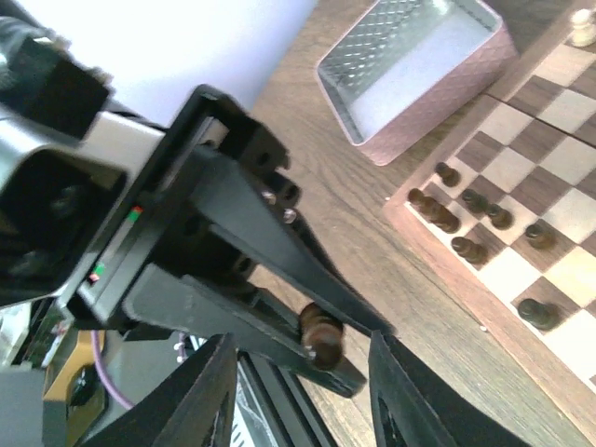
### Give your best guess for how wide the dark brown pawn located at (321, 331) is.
12 mm.

